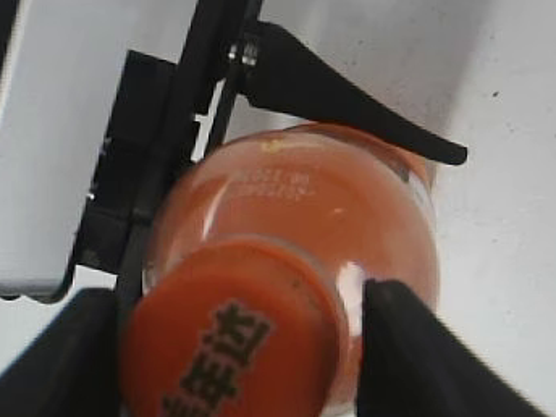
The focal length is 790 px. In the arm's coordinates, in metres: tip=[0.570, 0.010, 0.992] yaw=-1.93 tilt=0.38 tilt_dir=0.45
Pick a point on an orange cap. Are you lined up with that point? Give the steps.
Orange cap: at (231, 345)
Spot straight below the gripper: (240, 345)
Error right in the picture ≈ 0.004 m
Error up in the picture ≈ 0.007 m
Picture right, in the arm's axes = (cos(yaw), sin(yaw)) = (cos(-1.93), sin(-1.93)) = (-0.352, -0.936)
Picture up, in the arm's axes = (-sin(yaw), cos(yaw)) = (0.936, -0.352)
Move = error right * picture right + error up * picture up = 0.004 * (-0.352, -0.936) + 0.007 * (0.936, -0.352) = (0.005, -0.006) m
New position = tip + move = (0.570, 0.010) + (0.005, -0.006) = (0.575, 0.004) m
Distance to move = sqrt(0.005^2 + (-0.006)^2) = 0.008 m
Lined up (within 0.02 m)? 0.008 < 0.02, so yes
